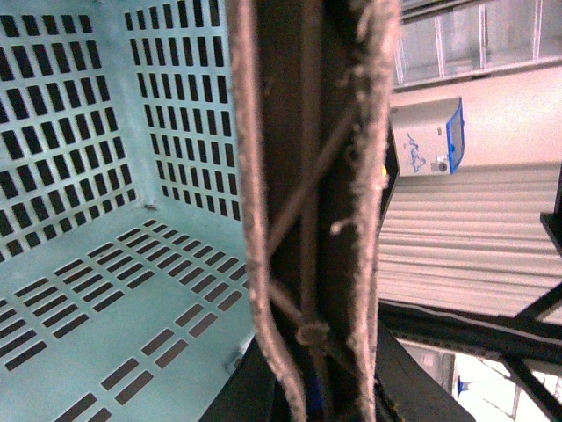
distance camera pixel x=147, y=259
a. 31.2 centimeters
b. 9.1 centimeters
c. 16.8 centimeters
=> a
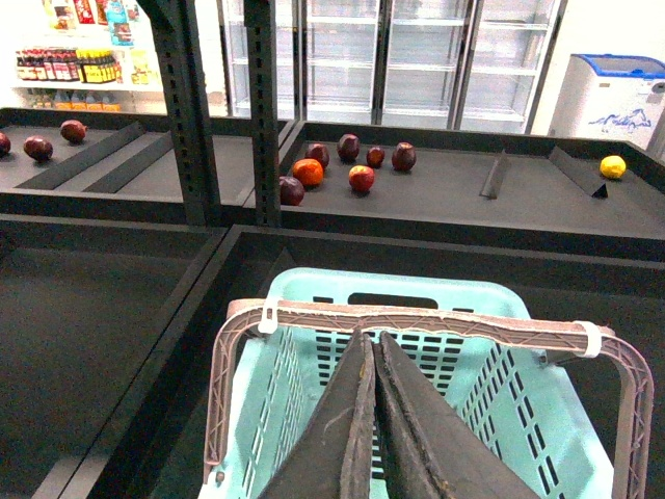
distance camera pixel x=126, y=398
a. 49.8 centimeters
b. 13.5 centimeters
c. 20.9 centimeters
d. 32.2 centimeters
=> a
